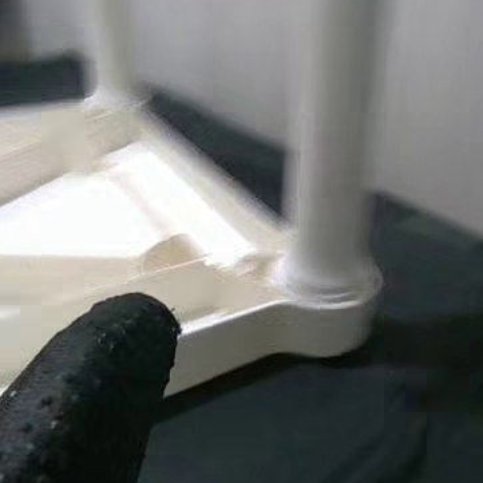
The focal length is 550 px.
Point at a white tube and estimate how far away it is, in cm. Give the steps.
Pixel: (323, 272)
Endpoints: (293, 118), (366, 121)
Span in pixels = √((366 − 293)² + (121 − 118)²) = 73 px
Actual span ≈ 4.1 cm
Depth = focal length × actual span / span in pixels = 550 × 4.1 / 73 = 30.9 cm
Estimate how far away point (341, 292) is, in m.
0.345
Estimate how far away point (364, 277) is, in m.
0.351
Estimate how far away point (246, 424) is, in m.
0.302
